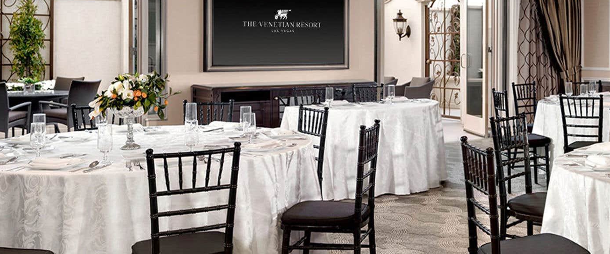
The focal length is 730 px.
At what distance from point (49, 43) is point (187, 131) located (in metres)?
10.6

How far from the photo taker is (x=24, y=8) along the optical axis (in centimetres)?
1309

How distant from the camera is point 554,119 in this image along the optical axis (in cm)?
653

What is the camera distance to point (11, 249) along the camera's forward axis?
3103 mm

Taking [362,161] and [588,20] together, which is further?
[588,20]

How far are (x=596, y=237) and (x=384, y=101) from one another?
3.90 metres

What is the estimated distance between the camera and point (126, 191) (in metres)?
3.26

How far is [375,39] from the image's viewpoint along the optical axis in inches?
380

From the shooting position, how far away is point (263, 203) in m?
3.51

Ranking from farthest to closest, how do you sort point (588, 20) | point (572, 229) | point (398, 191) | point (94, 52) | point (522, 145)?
point (94, 52)
point (588, 20)
point (398, 191)
point (522, 145)
point (572, 229)

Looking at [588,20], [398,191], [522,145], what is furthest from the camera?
[588,20]

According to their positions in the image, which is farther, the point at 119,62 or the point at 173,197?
the point at 119,62

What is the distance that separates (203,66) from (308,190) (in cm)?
486

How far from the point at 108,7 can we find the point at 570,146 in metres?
10.2

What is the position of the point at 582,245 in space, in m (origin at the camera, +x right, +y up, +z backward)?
(1.17, -0.50, -3.02)

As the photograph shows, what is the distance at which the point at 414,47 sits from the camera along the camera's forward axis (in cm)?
1407

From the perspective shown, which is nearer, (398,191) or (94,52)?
(398,191)

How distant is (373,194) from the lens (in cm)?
372

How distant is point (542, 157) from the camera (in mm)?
5558

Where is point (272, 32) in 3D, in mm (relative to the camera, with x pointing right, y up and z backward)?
(-397, 1159, -8998)

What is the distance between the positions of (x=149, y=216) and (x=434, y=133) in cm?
377

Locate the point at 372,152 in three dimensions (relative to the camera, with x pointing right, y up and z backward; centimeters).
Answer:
(36, -14, -382)

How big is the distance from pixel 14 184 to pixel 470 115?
8.64 m
